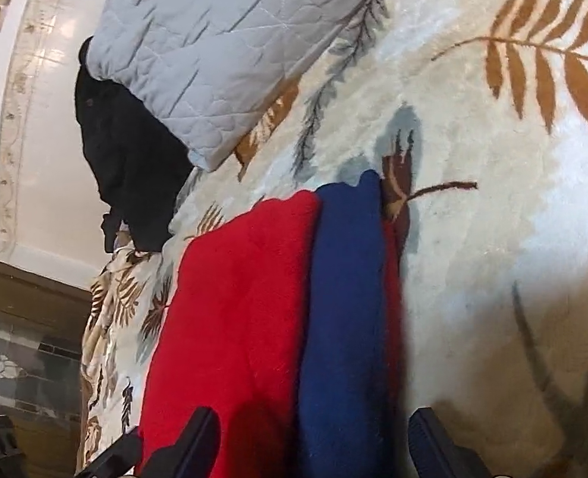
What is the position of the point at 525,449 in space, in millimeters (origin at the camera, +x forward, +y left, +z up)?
(82, -73, -62)

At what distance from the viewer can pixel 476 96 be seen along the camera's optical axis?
0.546 feet

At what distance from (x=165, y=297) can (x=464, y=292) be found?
0.435 metres

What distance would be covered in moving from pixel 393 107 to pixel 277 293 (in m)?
0.143

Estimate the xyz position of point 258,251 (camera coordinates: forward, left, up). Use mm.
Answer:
(196, 19, -6)

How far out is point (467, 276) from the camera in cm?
13.5

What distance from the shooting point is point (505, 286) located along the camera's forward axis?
11.8 cm

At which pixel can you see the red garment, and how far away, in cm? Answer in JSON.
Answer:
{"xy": [239, 324], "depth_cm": 17.0}

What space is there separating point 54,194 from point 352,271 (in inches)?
49.76

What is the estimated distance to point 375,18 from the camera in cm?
28.5

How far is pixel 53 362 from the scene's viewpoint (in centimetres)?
113.8

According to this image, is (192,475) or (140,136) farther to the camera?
(140,136)

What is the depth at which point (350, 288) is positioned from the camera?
0.150 m

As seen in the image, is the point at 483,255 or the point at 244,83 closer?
the point at 483,255

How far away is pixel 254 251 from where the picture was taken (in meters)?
0.200

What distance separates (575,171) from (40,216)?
58.24 inches

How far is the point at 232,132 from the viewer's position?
1.322 ft

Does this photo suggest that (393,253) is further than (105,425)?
No
